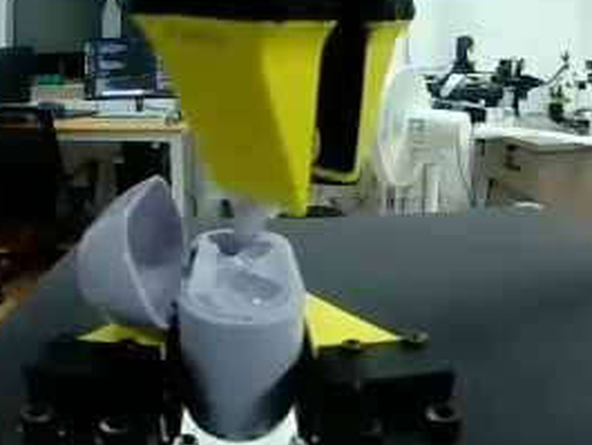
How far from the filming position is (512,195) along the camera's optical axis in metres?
1.583

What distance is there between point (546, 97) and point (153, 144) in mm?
2164

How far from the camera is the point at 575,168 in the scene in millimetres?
1382

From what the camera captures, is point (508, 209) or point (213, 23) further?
point (508, 209)

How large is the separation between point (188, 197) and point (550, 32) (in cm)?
239.4

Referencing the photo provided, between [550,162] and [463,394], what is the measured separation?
1.325 meters

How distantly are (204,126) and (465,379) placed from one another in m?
0.311

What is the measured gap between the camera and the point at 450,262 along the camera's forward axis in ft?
1.726

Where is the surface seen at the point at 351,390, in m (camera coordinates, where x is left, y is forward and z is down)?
(-0.010, 0.076, 0.029)

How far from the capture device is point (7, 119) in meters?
1.580

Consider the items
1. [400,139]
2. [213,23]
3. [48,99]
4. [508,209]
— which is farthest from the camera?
[48,99]

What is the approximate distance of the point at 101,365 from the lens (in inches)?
2.96

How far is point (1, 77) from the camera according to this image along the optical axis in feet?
7.289

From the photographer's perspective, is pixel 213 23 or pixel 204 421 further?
pixel 204 421

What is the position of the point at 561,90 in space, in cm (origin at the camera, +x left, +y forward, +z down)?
(-151.9, 227.3, -64.7)

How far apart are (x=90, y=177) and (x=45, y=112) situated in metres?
0.410

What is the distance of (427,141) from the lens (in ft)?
3.879

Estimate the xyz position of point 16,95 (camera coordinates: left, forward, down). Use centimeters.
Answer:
(158.7, 226.5, -66.9)

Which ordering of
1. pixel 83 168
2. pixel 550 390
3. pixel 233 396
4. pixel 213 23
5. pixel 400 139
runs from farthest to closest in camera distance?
pixel 83 168 → pixel 400 139 → pixel 550 390 → pixel 233 396 → pixel 213 23

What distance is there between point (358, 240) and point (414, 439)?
1.750 ft

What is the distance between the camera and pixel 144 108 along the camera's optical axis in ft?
7.533

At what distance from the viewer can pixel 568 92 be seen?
2231 mm

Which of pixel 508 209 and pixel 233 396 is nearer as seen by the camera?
pixel 233 396
